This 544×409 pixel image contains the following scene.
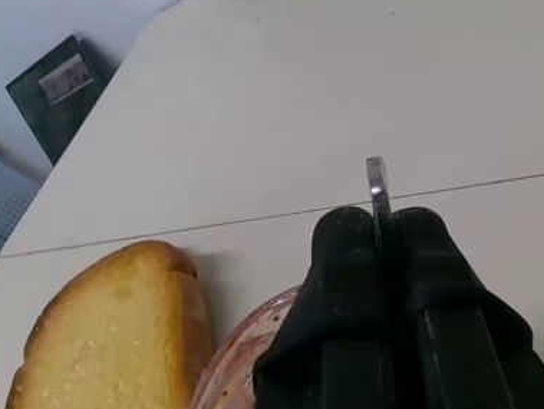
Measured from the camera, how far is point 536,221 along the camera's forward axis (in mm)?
197

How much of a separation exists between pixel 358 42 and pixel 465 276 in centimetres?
31.8

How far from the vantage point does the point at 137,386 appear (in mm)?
258

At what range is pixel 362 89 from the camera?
0.33m

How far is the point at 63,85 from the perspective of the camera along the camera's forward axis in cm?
107.1

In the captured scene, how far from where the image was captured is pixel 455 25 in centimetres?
30.1

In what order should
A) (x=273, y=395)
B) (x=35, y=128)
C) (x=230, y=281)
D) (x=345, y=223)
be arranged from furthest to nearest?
(x=35, y=128), (x=230, y=281), (x=345, y=223), (x=273, y=395)

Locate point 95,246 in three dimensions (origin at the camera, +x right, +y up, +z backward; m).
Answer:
(-0.145, -0.034, -0.483)

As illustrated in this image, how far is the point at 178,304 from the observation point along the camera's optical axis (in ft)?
0.91

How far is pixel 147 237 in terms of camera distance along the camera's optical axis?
420 mm

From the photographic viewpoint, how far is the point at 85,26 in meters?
0.95

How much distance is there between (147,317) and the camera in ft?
0.92

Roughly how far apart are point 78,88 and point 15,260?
0.51 metres

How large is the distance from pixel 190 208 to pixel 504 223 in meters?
0.24

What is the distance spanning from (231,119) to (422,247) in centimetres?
36.5

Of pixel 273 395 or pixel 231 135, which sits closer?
pixel 273 395

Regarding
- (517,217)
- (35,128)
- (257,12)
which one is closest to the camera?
(517,217)

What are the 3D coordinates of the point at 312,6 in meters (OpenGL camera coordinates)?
(0.033, 0.161, -0.454)

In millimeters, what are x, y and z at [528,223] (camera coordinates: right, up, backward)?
(93, -7, -198)

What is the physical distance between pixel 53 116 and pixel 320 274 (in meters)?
1.19

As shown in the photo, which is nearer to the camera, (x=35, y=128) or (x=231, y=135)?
(x=231, y=135)

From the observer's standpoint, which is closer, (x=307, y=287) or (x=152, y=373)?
(x=307, y=287)

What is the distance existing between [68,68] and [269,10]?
0.63 metres
